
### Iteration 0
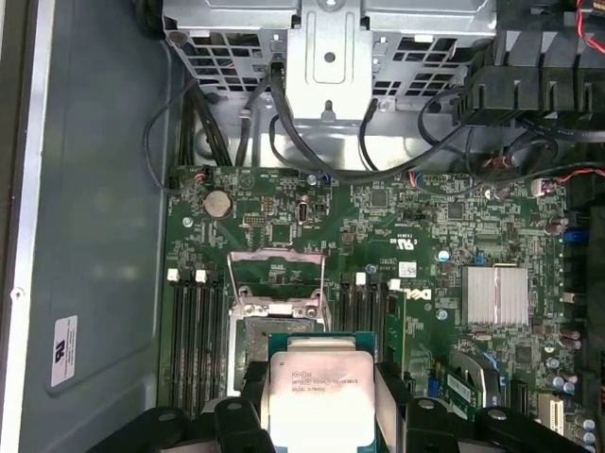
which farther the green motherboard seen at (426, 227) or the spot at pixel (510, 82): green motherboard seen at (426, 227)
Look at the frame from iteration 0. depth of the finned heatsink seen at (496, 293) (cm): 26.9

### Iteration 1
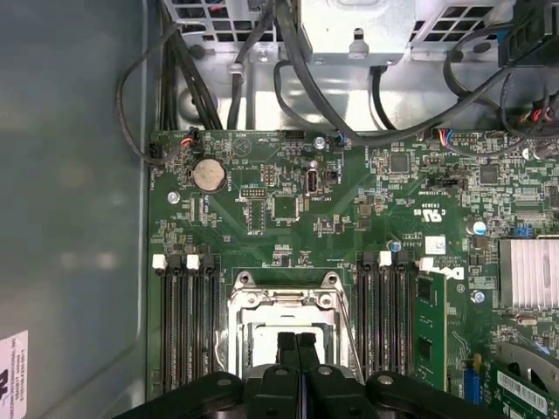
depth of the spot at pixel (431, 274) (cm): 19.7
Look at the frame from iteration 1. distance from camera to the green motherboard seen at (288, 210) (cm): 22.4
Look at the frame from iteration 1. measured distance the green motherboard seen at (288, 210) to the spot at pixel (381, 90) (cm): 10.7
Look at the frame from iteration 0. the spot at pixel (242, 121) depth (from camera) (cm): 30.8
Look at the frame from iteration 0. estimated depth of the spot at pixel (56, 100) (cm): 16.3
